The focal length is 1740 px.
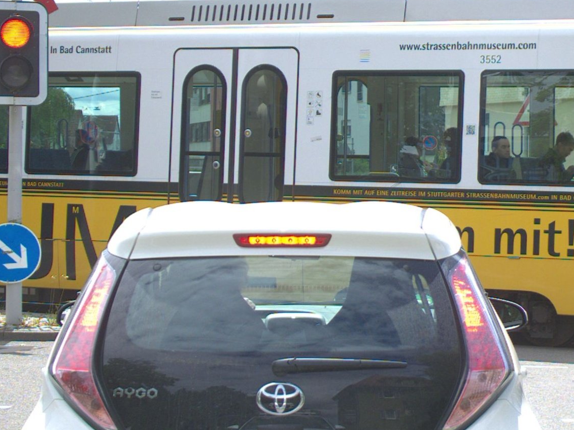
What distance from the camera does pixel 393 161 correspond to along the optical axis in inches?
819

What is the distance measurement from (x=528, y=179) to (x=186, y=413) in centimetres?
1526

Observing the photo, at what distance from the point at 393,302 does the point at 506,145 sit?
51.1 feet

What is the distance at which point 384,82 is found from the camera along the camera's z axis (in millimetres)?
20944

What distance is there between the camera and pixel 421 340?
508cm

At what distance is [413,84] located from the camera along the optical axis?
2093 cm

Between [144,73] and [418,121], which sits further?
[144,73]

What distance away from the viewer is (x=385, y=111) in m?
21.1

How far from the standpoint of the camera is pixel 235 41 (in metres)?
19.2

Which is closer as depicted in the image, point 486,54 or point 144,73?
point 486,54

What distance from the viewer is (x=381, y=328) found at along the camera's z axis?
505 centimetres

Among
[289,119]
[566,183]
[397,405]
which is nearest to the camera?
[397,405]

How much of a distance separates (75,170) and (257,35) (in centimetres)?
397

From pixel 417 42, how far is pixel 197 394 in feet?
44.4

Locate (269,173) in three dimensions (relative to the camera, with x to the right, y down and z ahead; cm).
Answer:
(-19, -45, 1901)

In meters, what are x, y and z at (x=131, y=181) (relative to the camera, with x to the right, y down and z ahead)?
(-1.76, -0.38, 19.76)

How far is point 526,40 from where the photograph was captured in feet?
58.4

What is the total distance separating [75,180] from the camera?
2008cm

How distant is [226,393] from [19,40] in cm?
1251

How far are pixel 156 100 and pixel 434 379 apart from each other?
1490cm

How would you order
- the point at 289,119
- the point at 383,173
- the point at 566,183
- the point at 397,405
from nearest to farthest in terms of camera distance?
the point at 397,405 → the point at 566,183 → the point at 289,119 → the point at 383,173

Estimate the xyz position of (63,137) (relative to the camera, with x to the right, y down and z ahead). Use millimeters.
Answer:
(-2844, -987, 22265)

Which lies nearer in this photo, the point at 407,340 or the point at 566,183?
the point at 407,340
